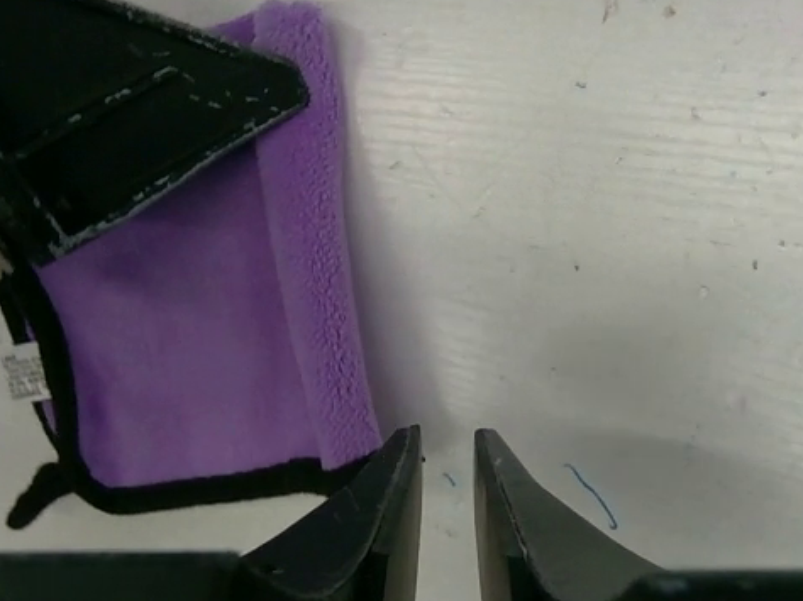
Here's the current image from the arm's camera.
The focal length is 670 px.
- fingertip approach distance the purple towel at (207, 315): 6.7 centimeters.
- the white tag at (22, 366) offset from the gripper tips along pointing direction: 6.8 centimeters.
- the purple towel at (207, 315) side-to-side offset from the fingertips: 7.7 centimeters to the left.
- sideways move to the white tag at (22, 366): 15.2 centimeters to the left.
